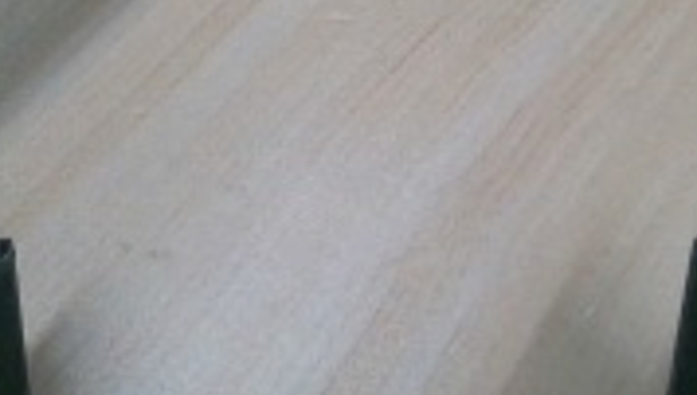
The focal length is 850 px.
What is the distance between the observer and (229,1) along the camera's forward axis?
177 millimetres

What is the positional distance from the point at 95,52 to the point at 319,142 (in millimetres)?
50

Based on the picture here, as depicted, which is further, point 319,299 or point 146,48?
point 146,48

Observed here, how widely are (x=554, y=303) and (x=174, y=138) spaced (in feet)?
0.242

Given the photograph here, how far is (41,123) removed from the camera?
15.9cm

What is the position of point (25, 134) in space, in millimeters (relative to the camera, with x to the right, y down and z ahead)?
(-61, -12, 157)

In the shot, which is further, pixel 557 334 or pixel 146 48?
pixel 146 48

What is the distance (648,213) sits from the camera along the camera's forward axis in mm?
154

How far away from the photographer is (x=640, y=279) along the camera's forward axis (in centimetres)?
14.7

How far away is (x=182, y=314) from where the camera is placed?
0.139 meters

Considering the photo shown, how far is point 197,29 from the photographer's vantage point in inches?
6.79

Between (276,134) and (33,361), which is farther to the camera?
(276,134)

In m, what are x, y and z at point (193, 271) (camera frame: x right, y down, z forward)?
(-0.027, 0.013, 0.143)

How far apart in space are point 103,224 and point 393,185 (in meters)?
0.052

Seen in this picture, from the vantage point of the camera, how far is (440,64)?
0.170 m

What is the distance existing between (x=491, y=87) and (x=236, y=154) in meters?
0.051

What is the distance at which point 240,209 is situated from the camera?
0.493 ft

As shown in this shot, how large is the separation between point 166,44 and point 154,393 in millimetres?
73

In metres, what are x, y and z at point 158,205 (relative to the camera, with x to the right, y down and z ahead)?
(-0.034, 0.001, 0.150)

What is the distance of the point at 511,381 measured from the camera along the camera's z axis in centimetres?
13.6
